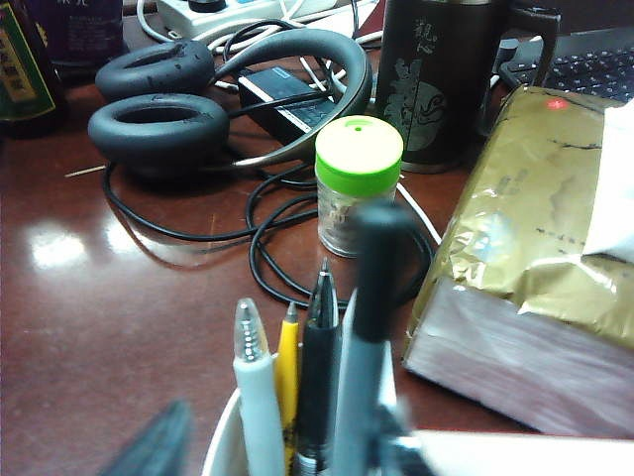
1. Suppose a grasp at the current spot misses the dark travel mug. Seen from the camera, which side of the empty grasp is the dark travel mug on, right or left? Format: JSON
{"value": "right"}
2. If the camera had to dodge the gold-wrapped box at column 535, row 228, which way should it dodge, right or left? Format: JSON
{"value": "left"}
